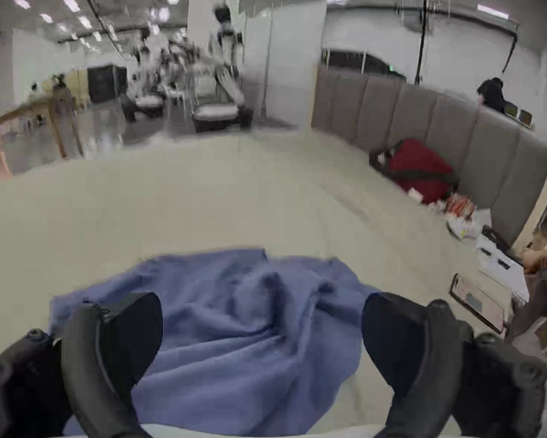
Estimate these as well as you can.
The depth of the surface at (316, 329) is 24 centimetres.
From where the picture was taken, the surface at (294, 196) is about 51 centimetres away.
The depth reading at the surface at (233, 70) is 196 centimetres.
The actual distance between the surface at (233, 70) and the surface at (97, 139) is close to 216 centimetres.
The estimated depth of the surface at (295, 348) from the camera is 22 centimetres.
